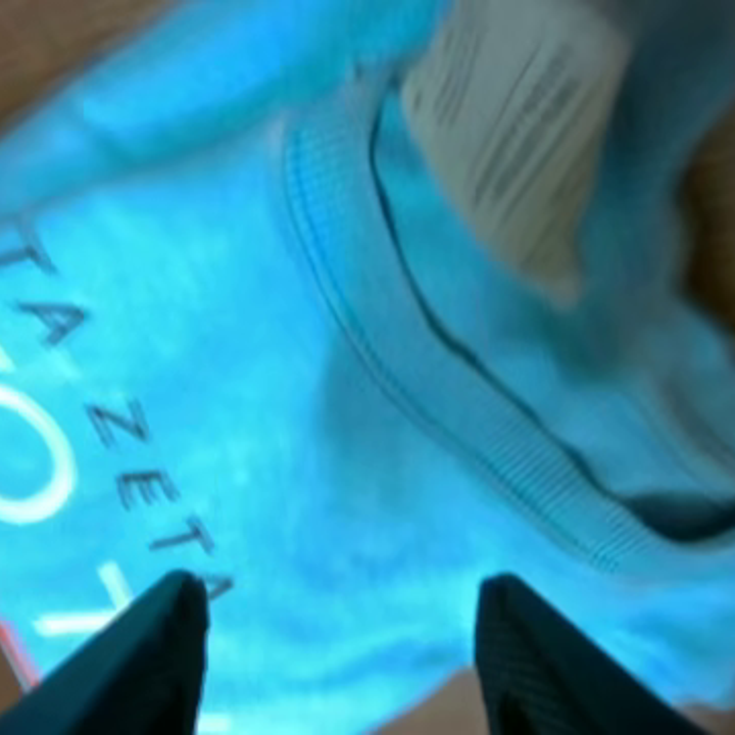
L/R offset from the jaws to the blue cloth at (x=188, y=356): Left by 1.3 in
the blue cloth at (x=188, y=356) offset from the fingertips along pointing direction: 2.2 in
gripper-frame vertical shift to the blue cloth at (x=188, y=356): Up by 0.6 in
